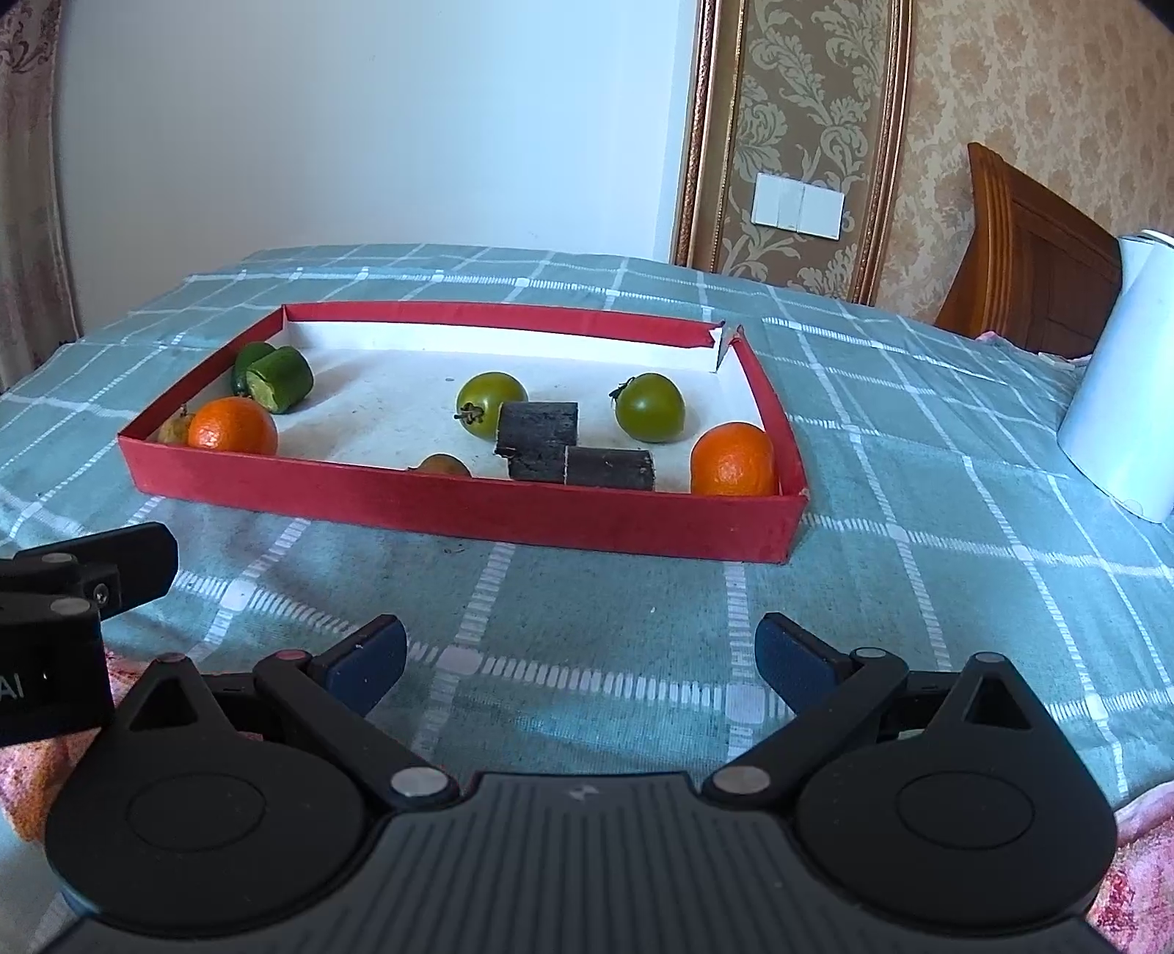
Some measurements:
Q: The orange at <731, 461> is the destination. Which way should the red tray at <548, 514> be pushed: left or right?
A: Right
Q: Is the orange at <731, 461> less than 2.5 inches wide from edge to edge?
A: Yep
